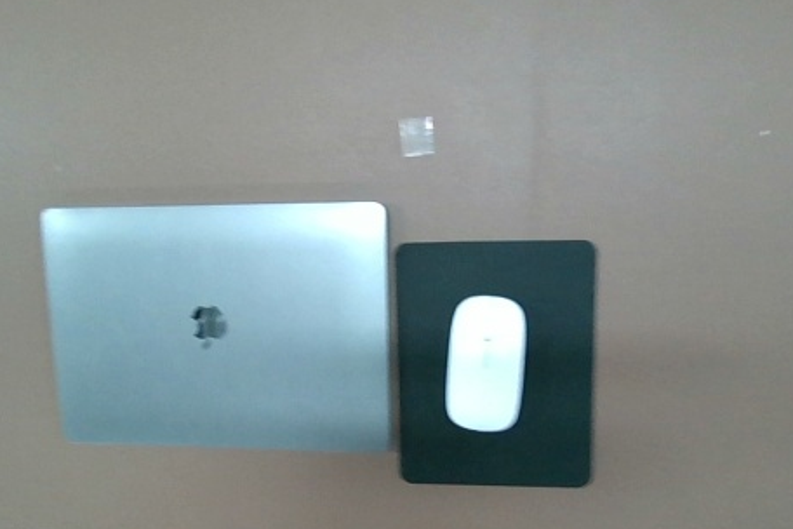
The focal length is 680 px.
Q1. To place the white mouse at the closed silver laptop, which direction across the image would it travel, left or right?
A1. Left.

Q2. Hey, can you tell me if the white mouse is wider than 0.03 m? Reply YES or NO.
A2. YES.

